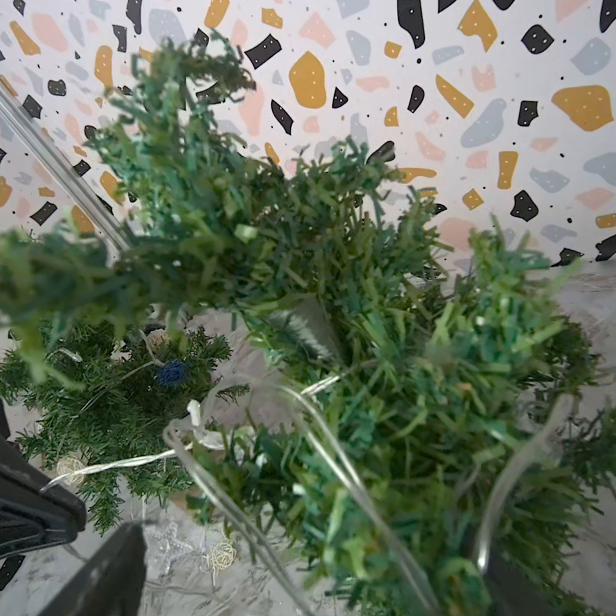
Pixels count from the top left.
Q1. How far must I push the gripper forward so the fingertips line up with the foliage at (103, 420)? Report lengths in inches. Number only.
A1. 11.0

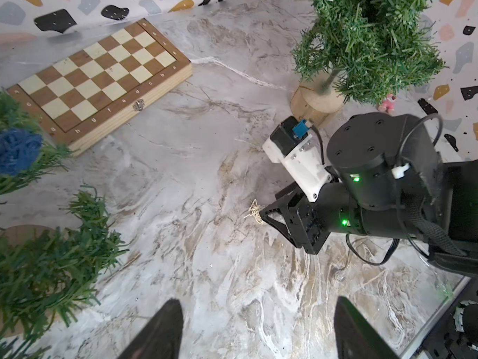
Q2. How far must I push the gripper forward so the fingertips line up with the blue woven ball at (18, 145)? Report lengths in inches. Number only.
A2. 3.2

